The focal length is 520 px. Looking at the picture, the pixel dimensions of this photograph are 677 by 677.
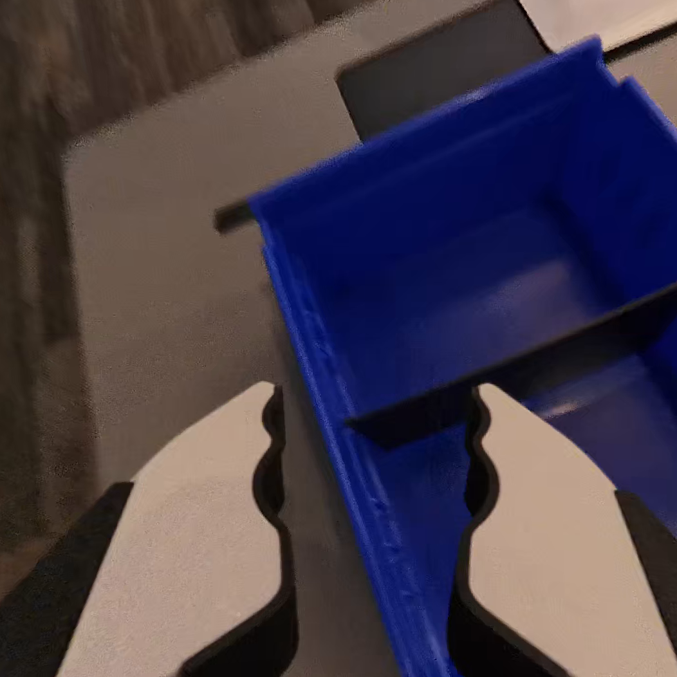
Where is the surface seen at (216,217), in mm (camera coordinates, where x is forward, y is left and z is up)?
(472, 99, 94)

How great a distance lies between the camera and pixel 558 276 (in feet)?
1.16

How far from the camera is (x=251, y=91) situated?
530mm

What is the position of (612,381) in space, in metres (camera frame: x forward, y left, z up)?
(0.310, -0.172, -0.029)

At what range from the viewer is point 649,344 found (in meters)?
0.31

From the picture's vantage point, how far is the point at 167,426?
39.3cm

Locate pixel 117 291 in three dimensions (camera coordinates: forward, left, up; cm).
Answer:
(46.8, 18.3, 3.2)

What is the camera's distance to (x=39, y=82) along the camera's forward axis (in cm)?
208.5

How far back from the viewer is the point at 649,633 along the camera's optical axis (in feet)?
0.19

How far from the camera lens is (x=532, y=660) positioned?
0.188 feet

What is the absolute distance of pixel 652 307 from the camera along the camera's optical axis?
25.8 cm

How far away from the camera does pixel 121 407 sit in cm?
41.2
